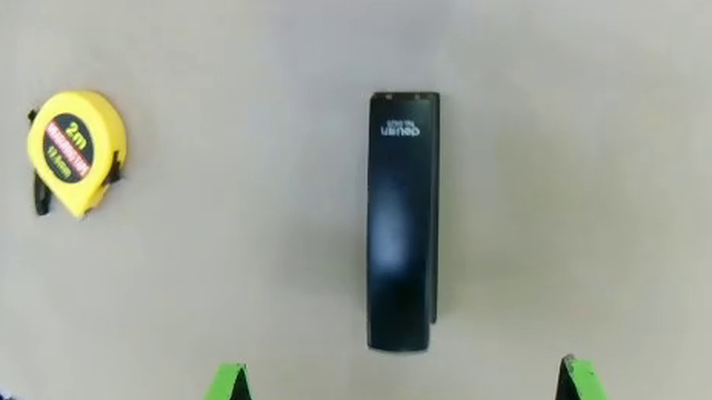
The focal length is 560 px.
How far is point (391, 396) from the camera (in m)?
0.306
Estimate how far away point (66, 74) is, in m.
0.281
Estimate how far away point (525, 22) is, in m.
0.256
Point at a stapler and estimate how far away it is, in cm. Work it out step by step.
Position in the image: (405, 220)
Edge pixels: (400, 353), (404, 93)
Size in the image = √((404 - 400)² + (353 - 93)²) = 260 px
Real size ≈ 11.4 cm
Distance from the camera = focal length · real size / size in the image = 560 · 11.4 / 260 = 24.6 cm
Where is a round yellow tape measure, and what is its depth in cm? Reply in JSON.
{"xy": [79, 150], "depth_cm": 26.9}
